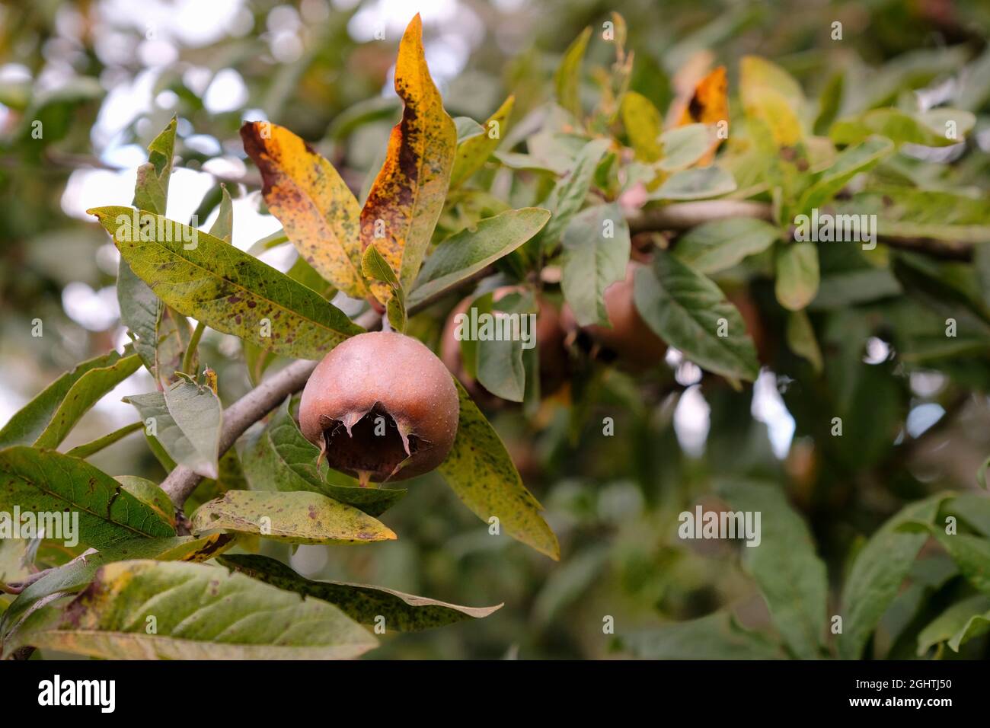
A grasp on the ripe brown fruit at (380, 408) requires a jaw opening of about 41 mm.
Judging from the image, the yellow leaf at (410, 168) is about 81 mm long.
At full length, the green leaf at (193, 617) measures close to 82 mm.
In camera coordinates, the leaf with dark spots at (359, 596) has a depth of 356 mm.
